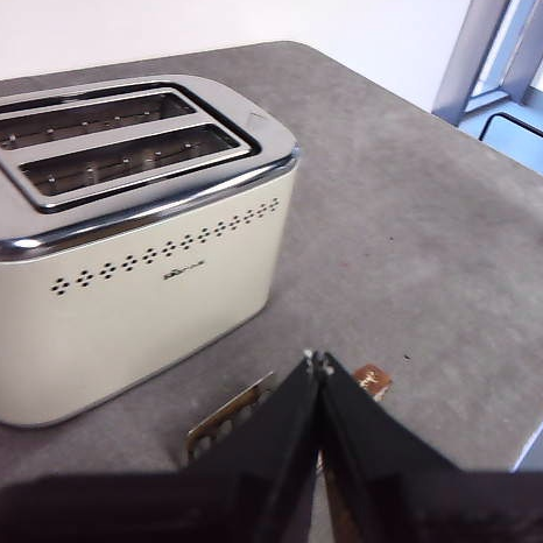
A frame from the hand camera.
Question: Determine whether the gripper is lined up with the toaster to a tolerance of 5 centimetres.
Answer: No.

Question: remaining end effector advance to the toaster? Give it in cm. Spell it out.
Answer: Seventeen centimetres.

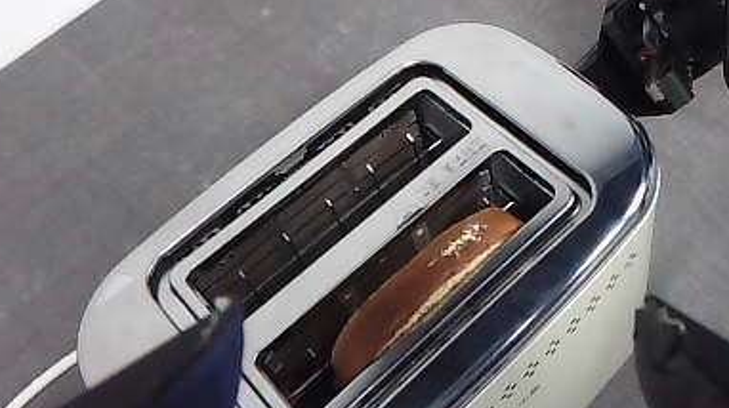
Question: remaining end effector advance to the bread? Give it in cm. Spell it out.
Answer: Twenty-one centimetres.

